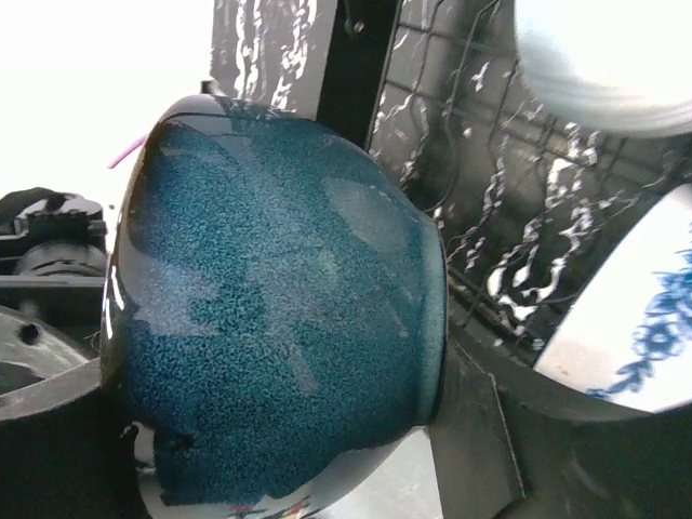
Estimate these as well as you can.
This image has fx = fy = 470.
Question: From the camera's point of view, which is nearer: pixel <57, 425> or pixel <151, 98>?
Answer: Pixel <57, 425>

Question: From the camera's point of view, which is nearer: pixel <630, 319> or pixel <111, 478>?
Answer: Pixel <111, 478>

Question: From the camera's point of view, which is nearer: pixel <656, 189> or pixel <295, 158>?
Answer: Pixel <295, 158>

Question: what is distance of pixel <298, 197> to the camera
Answer: 9.4 cm

Question: Could you work out the distance between pixel <111, 478> and pixel <630, 319>?
Answer: 13.3 cm

